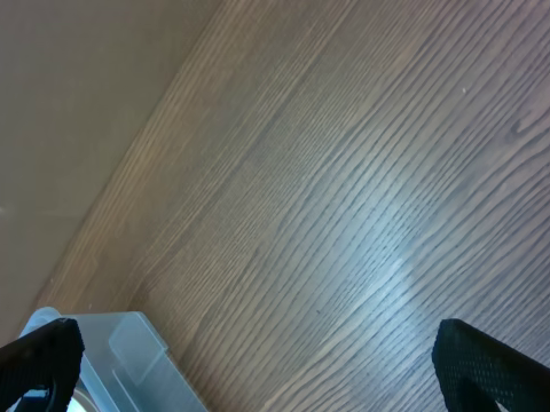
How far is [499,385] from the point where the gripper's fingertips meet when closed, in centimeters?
5.3

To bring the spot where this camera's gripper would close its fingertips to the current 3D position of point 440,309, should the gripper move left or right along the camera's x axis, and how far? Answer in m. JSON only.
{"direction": "right", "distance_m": 0.154}

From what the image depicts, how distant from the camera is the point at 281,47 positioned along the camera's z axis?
434 mm

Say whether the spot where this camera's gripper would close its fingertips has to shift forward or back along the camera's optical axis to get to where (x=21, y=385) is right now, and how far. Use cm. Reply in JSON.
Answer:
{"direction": "back", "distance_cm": 2.5}

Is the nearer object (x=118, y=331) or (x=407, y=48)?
(x=407, y=48)

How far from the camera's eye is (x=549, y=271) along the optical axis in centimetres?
31.3

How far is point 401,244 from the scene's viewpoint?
361mm

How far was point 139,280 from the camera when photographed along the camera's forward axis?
0.497 meters

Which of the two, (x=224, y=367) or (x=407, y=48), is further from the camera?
(x=224, y=367)

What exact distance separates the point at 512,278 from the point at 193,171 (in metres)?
0.356

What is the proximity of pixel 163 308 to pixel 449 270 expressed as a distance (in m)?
0.338

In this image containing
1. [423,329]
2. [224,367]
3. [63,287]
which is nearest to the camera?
[423,329]

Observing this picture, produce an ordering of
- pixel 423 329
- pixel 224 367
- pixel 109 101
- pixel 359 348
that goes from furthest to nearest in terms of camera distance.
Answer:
pixel 109 101 > pixel 224 367 > pixel 359 348 > pixel 423 329

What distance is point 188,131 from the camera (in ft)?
1.579

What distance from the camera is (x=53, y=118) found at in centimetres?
42.4

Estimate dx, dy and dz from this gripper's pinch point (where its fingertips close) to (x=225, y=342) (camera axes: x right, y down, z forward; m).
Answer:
(-0.053, 0.126, 0.338)

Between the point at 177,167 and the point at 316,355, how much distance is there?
0.285 metres

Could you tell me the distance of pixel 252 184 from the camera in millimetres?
434

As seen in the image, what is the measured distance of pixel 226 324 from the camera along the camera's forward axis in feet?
1.423

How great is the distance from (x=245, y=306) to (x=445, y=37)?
0.343 meters

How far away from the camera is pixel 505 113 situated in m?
0.334

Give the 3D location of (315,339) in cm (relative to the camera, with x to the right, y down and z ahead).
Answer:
(4.1, 13.8, 38.8)

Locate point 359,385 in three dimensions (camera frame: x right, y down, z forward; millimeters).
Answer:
(81, 175, 366)

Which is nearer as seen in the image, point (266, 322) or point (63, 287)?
point (266, 322)

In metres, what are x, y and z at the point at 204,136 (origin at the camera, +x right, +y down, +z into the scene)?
(-0.091, -0.088, 0.469)

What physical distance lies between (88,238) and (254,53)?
1.190ft
